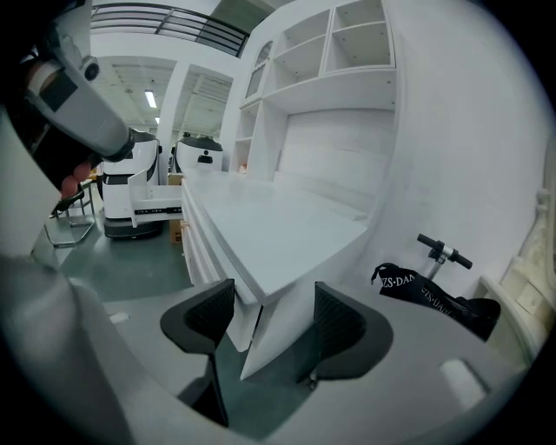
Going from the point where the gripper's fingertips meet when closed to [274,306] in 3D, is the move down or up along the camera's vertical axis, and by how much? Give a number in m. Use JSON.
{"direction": "down", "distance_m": 0.030}

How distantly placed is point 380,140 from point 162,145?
235.5cm

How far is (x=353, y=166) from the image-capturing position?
536 mm

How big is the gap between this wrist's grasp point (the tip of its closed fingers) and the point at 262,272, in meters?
0.010

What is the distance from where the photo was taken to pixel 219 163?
1392 millimetres

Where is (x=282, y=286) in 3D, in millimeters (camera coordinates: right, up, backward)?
(5, -51, -95)

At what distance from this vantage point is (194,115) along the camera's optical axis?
3240 mm

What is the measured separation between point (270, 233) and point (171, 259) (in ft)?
3.987

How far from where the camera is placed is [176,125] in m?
3.476

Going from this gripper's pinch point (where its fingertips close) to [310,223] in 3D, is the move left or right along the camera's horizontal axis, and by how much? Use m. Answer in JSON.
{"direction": "right", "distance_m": 0.056}

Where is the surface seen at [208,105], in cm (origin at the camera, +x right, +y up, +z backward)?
(-188.4, 322.0, -273.3)

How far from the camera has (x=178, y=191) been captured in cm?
62.9

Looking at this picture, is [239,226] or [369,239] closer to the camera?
[239,226]

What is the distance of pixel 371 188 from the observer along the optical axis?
48.8cm

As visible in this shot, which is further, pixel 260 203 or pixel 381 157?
pixel 381 157

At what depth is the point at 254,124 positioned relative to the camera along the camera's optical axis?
34.75 inches

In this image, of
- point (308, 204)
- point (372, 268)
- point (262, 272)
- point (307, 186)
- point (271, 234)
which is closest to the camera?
point (262, 272)

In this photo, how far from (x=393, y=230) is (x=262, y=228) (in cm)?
57.9

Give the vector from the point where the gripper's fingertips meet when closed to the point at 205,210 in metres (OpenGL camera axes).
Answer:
(-0.081, 0.065, -0.045)

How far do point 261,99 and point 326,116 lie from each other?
383mm

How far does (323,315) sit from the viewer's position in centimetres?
7.2

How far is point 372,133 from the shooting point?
44.6 cm

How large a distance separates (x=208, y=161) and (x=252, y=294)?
5.124ft

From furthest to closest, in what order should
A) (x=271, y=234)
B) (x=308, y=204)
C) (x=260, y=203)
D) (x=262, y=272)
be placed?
(x=308, y=204)
(x=260, y=203)
(x=271, y=234)
(x=262, y=272)

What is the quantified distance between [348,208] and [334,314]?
1.776 ft

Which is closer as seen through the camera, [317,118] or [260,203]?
[260,203]

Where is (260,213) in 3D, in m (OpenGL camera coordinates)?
(-0.022, 0.010, -0.179)
